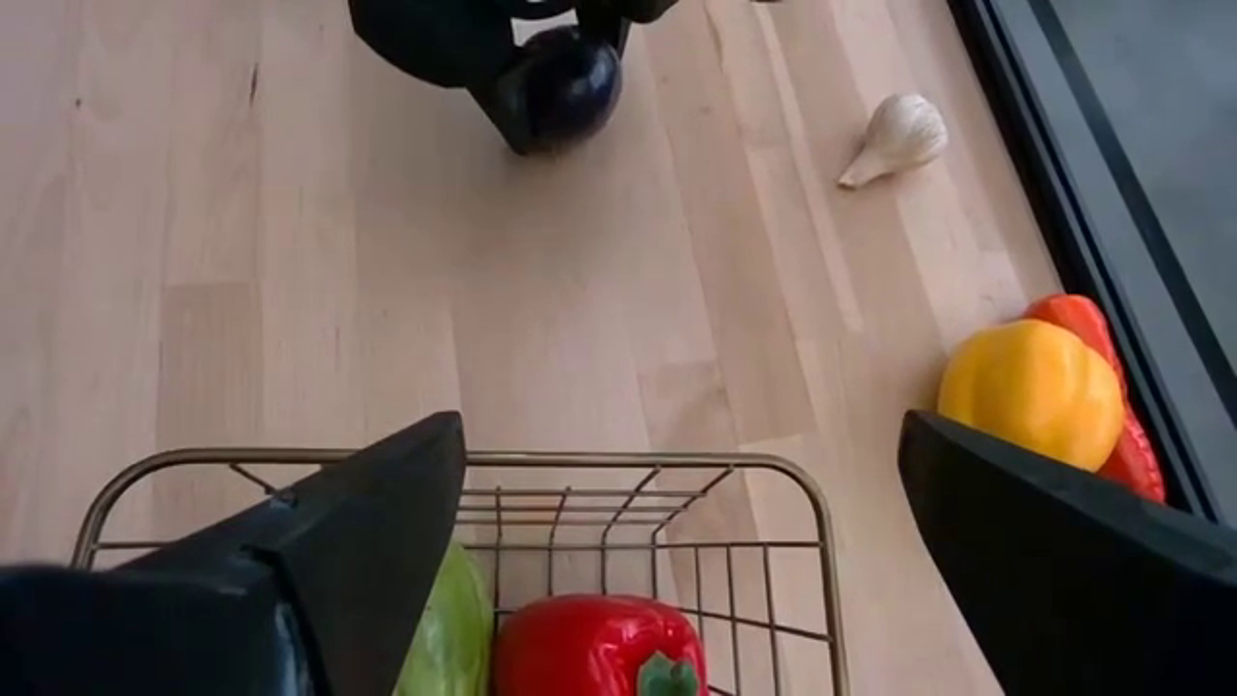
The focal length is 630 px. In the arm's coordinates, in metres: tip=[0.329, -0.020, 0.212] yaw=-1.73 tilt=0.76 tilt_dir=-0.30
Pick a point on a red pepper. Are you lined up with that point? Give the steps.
Red pepper: at (586, 644)
Where the gripper would land if lowered straight down: (582, 554)
Offset right in the image ≈ -0.004 m
Offset up in the image ≈ -0.036 m
Image right, in the arm's axes = (cos(yaw), sin(yaw)) = (cos(-1.73), sin(-1.73)) = (-0.159, -0.987)
Image up, in the arm's axes = (-sin(yaw), cos(yaw)) = (0.987, -0.159)
Move = offset right * image right + offset up * image up = -0.004 * (-0.159, -0.987) + (-0.036) * (0.987, -0.159) = (-0.035, 0.010) m
Target = tip + move = (0.329, -0.020) + (-0.035, 0.010) = (0.294, -0.010) m
Length of the move = sqrt((-0.035)^2 + 0.010^2) = 0.036 m
Lined up (within 0.02 m)? 0.036 >= 0.02, so no
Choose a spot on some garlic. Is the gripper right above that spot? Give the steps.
Garlic: at (909, 136)
Where the gripper would land if lowered straight down: (582, 554)
Offset right in the image ≈ 0.186 m
Offset up in the image ≈ 0.236 m
Image right, in the arm's axes = (cos(yaw), sin(yaw)) = (cos(-1.73), sin(-1.73)) = (-0.159, -0.987)
Image up, in the arm's axes = (-sin(yaw), cos(yaw)) = (0.987, -0.159)
Move = offset right * image right + offset up * image up = 0.186 * (-0.159, -0.987) + 0.236 * (0.987, -0.159) = (0.203, -0.221) m
Target = tip + move = (0.329, -0.020) + (0.203, -0.221) = (0.532, -0.241) m
Length of the move = sqrt(0.203^2 + (-0.221)^2) = 0.300 m
Lined up (within 0.02 m)? 0.300 >= 0.02, so no
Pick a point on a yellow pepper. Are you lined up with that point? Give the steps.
Yellow pepper: at (1029, 385)
Where the gripper would land if lowered straight down: (582, 554)
Offset right in the image ≈ 0.207 m
Offset up in the image ≈ 0.074 m
Image right, in the arm's axes = (cos(yaw), sin(yaw)) = (cos(-1.73), sin(-1.73)) = (-0.159, -0.987)
Image up, in the arm's axes = (-sin(yaw), cos(yaw)) = (0.987, -0.159)
Move = offset right * image right + offset up * image up = 0.207 * (-0.159, -0.987) + 0.074 * (0.987, -0.159) = (0.040, -0.216) m
Target = tip + move = (0.329, -0.020) + (0.040, -0.216) = (0.369, -0.236) m
Length of the move = sqrt(0.040^2 + (-0.216)^2) = 0.220 m
Lined up (within 0.02 m)? 0.220 >= 0.02, so no
